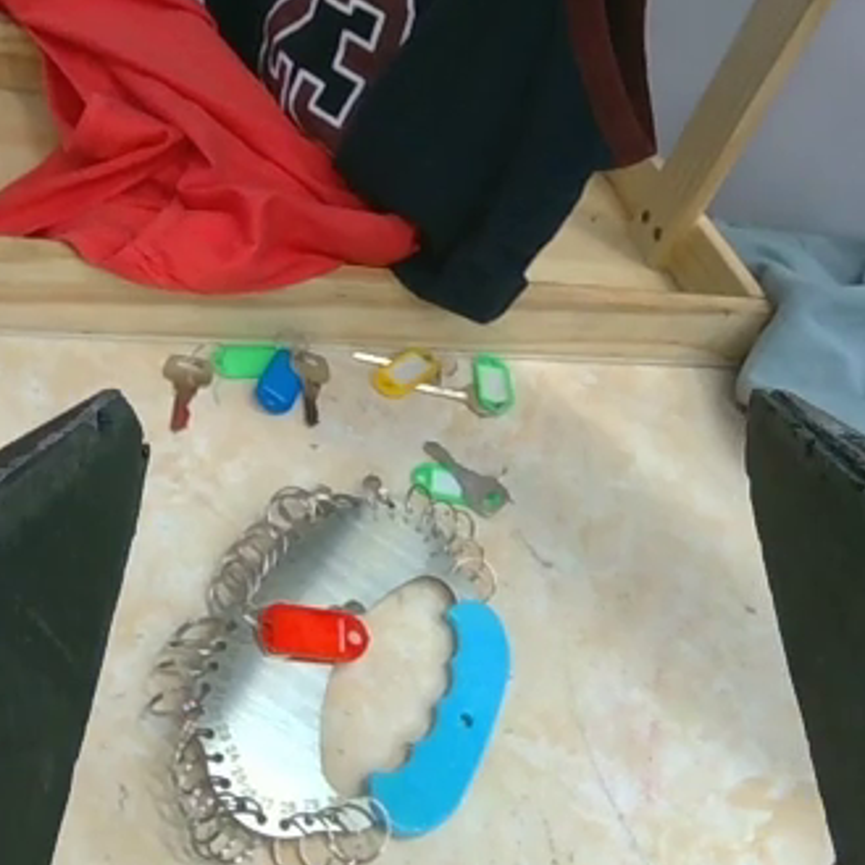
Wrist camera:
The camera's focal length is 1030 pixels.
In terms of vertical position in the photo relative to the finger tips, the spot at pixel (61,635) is further down.
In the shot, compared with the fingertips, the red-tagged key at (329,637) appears lower.
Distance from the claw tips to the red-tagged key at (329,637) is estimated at 31.2 cm.
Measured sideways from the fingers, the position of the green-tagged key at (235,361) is 11.2 cm to the left.
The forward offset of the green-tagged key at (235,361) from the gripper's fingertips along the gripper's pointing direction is 24.0 cm.
